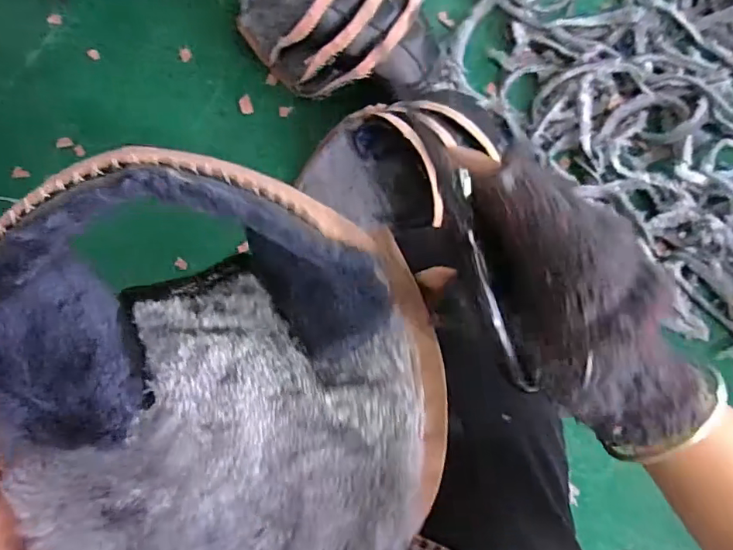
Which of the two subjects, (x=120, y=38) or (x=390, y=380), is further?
(x=120, y=38)

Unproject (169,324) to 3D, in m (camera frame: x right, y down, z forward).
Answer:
(-0.104, 0.027, 0.264)

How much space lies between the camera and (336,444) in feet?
0.855

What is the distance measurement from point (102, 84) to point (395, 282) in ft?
2.512

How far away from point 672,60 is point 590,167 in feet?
0.693

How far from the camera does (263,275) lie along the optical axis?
28.8cm

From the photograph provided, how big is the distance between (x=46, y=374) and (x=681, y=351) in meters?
0.825

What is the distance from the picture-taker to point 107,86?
817mm

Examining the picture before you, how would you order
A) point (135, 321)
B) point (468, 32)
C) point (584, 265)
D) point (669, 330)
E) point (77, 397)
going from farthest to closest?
point (468, 32) → point (669, 330) → point (135, 321) → point (584, 265) → point (77, 397)

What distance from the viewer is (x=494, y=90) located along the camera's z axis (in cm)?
85.1

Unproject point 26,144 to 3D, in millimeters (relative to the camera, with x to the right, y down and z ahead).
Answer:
(-520, -196, 772)

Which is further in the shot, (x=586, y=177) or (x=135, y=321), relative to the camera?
(x=586, y=177)

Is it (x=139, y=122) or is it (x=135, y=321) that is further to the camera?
(x=139, y=122)

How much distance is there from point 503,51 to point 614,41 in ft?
0.553

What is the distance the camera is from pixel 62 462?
19.9 cm

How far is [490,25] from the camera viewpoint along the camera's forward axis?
86.3 centimetres

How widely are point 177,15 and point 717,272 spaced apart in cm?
89.7

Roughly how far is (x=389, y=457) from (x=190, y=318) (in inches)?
4.95

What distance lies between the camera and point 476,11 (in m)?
0.872

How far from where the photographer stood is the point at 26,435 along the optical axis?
184 millimetres

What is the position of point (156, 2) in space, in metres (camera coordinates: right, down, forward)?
(-0.344, -0.435, 0.854)

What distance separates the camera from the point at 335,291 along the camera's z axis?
253mm

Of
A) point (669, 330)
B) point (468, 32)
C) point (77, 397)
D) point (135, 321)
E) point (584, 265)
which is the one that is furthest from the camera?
point (468, 32)
